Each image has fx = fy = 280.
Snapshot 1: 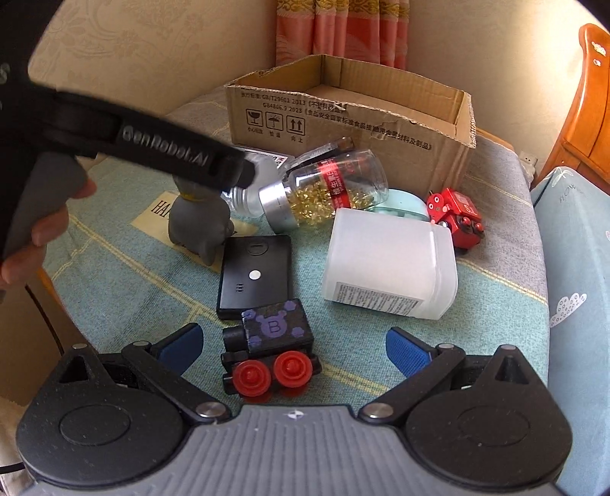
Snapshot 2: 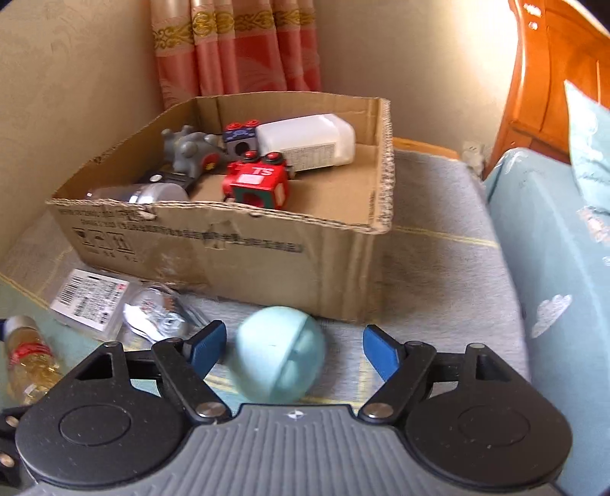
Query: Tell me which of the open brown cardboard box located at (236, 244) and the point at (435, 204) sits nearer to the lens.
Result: the open brown cardboard box located at (236, 244)
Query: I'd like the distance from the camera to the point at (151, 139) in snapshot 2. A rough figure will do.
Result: 27 cm
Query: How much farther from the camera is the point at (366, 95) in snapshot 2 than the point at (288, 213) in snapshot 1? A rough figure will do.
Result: 68 cm
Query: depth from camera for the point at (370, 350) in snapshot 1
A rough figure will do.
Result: 17 cm
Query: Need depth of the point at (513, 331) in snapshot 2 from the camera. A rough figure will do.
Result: 16 cm
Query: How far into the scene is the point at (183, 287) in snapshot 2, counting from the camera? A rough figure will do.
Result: 18 cm
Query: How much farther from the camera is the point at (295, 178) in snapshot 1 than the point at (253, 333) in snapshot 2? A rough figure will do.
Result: 8 cm
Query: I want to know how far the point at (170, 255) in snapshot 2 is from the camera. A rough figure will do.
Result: 16 cm
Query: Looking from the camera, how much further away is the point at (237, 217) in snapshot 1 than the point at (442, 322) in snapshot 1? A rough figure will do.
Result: 6 cm
